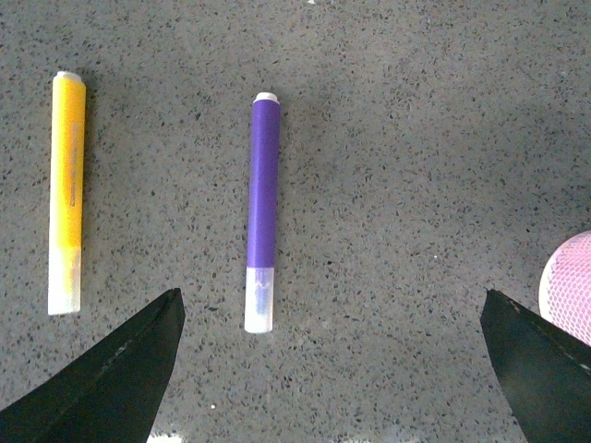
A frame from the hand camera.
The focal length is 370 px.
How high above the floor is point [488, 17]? 0.000 meters
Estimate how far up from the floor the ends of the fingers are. 0.108 meters
